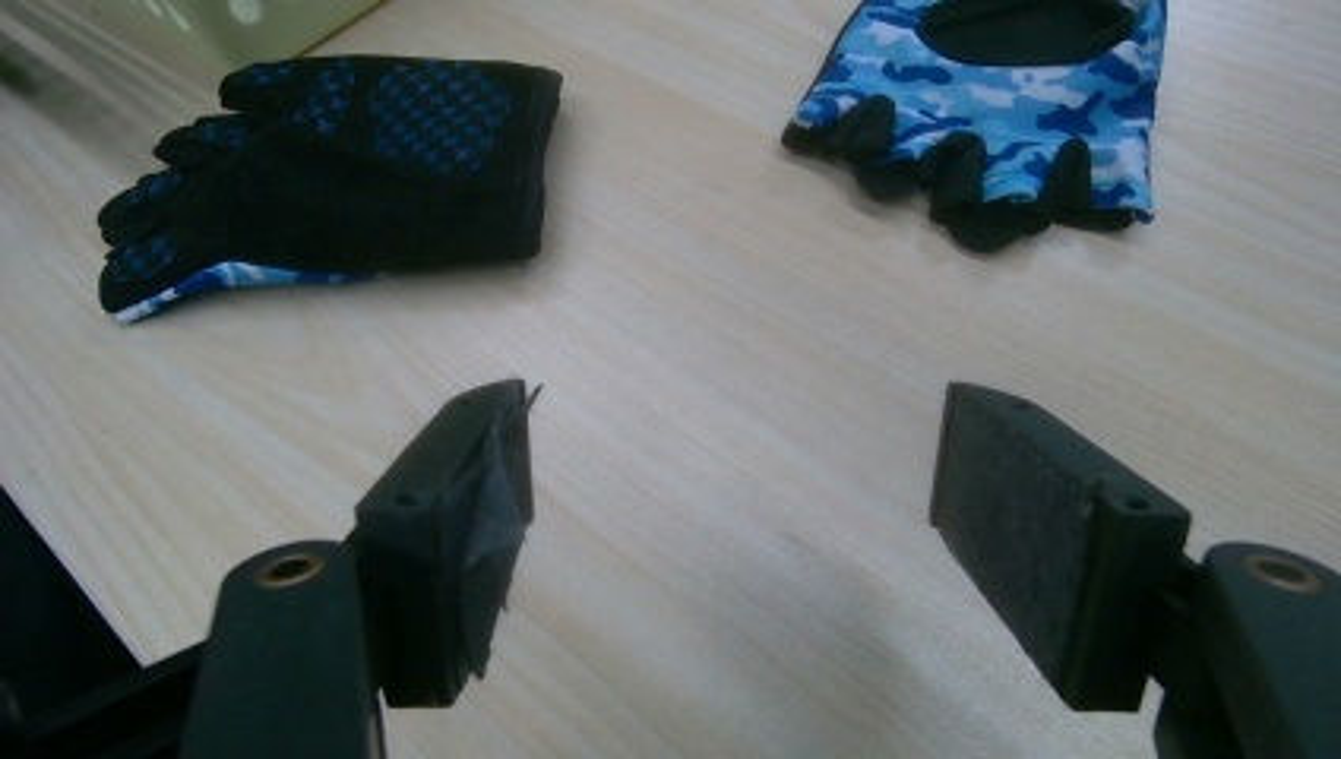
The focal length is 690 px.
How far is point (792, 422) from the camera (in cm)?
15.0
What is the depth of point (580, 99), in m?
0.21
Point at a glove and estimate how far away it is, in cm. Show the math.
Pixel: (978, 102)
Edges: (789, 126), (1149, 126)
Span in the image = 1149 - 789 = 360 px
Actual span ~ 9.0 cm
Distance = focal length * actual span / span in the image = 690 * 9.0 / 360 = 17.2 cm
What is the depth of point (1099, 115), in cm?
17.3
